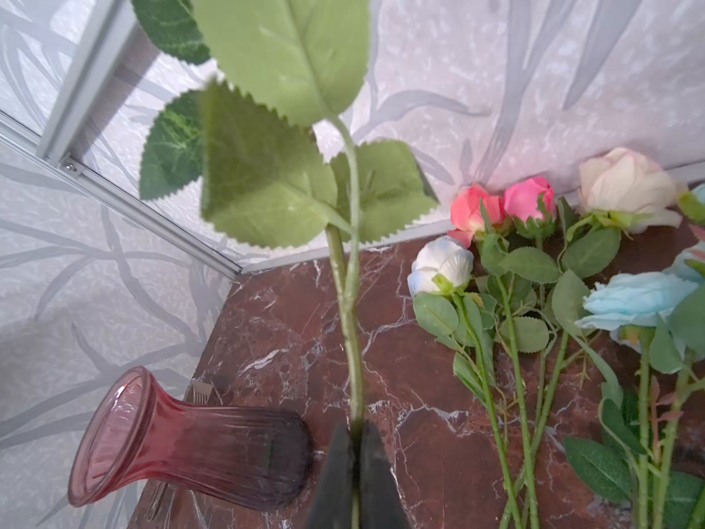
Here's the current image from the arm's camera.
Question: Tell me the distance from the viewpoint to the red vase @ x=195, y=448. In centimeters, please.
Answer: 27.8 centimeters

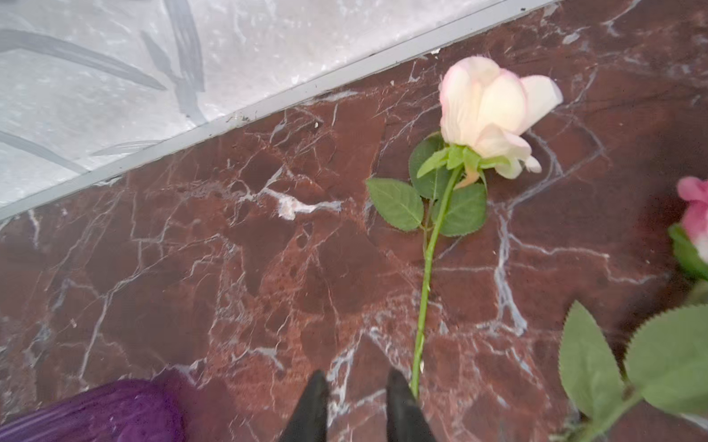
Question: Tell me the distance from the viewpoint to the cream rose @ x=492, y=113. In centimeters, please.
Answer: 19.1 centimeters

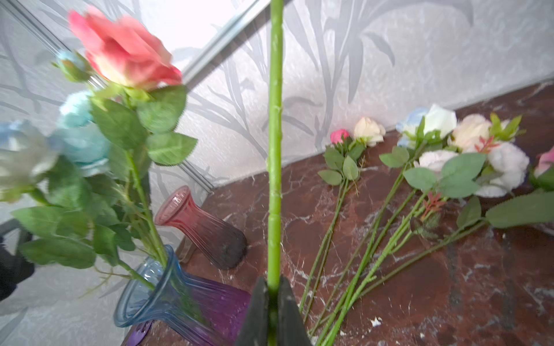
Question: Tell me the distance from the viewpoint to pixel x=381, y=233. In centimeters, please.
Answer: 33.8 centimeters

